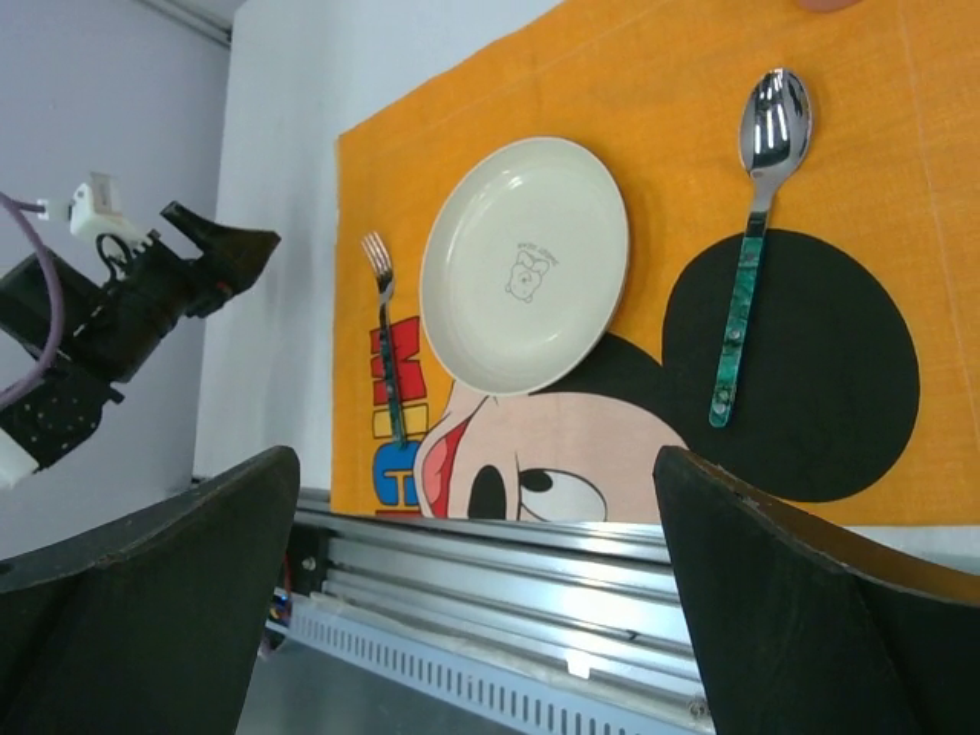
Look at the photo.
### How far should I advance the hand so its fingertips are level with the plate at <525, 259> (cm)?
29.2

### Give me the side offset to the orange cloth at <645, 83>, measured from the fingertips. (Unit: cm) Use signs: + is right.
11.5

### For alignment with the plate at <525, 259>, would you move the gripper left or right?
right

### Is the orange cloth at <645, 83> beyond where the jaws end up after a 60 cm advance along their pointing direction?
no

